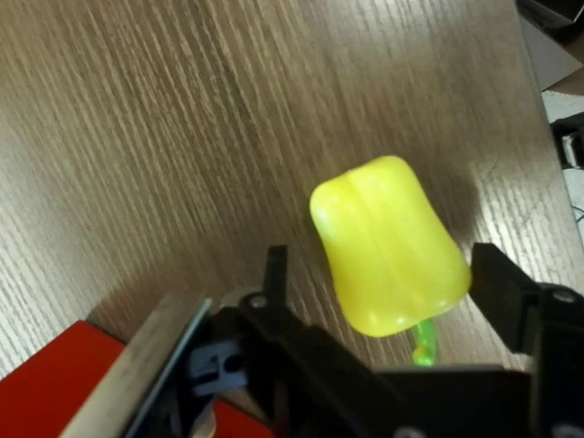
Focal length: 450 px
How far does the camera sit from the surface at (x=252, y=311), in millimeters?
115 millimeters
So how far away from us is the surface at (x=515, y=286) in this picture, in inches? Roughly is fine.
5 inches
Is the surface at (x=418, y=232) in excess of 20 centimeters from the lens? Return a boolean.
false
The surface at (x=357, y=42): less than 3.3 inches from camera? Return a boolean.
false
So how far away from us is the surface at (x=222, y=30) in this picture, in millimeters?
170 millimeters
